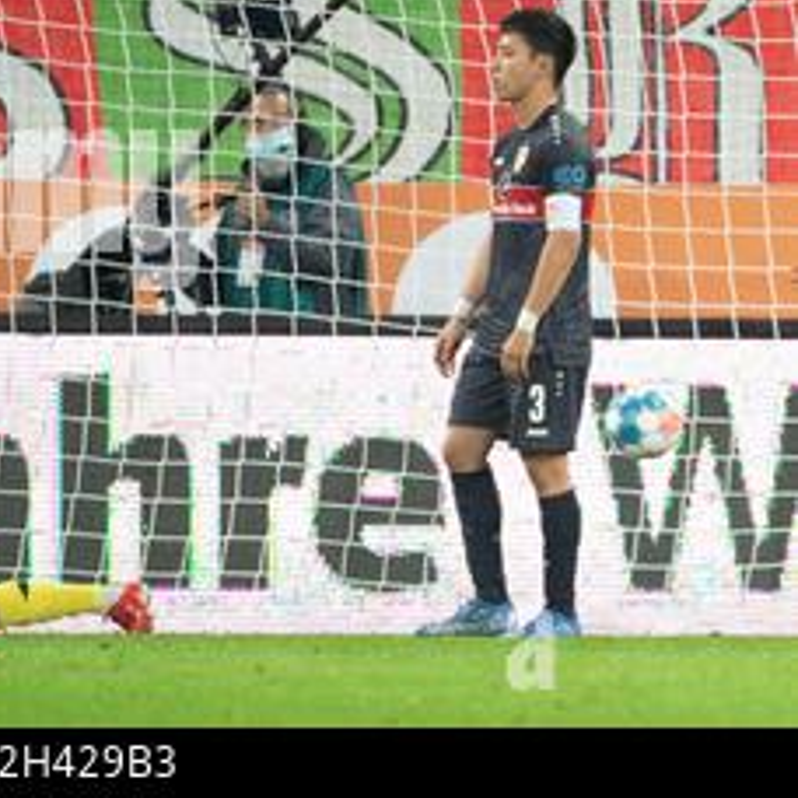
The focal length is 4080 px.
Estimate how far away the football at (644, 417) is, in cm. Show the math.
Edge pixels: (602, 421), (685, 421)
Actual span ≈ 27.8 cm
Apparent span = 685 − 602 = 83 px
Distance from the camera = focal length × actual span / apparent span = 4080 × 27.8 / 83 = 1366.6 cm
